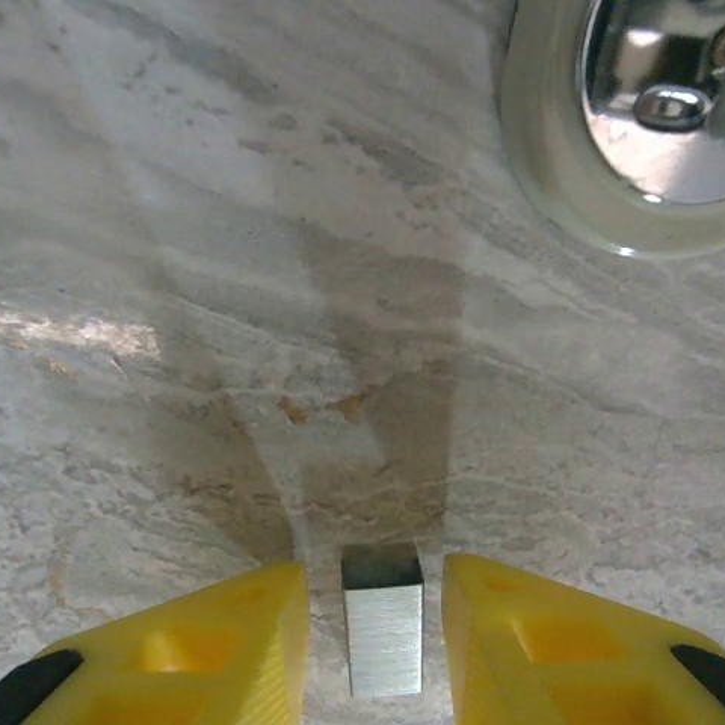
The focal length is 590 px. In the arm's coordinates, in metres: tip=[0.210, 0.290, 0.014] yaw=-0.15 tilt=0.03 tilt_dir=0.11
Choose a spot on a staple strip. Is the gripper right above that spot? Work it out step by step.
Staple strip: at (382, 642)
Going straight down, the gripper lands at: (377, 586)
Error right in the image ≈ 0.002 m
Error up in the image ≈ -0.011 m
Image right, in the arm's axes = (cos(yaw), sin(yaw)) = (cos(-0.15), sin(-0.15)) = (0.989, -0.149)
Image up, in the arm's axes = (-sin(yaw), cos(yaw)) = (0.149, 0.989)
Move = error right × image right + error up × image up = 0.002 × (0.989, -0.149) + (-0.011) × (0.149, 0.989) = (0.000, -0.011) m
New position = tip + move = (0.210, 0.290) + (0.000, -0.011) = (0.210, 0.279) m
Distance to move = √(0.000² + (-0.011)²) = 0.011 m
Lined up (within 0.02 m)? 0.011 < 0.02, so yes
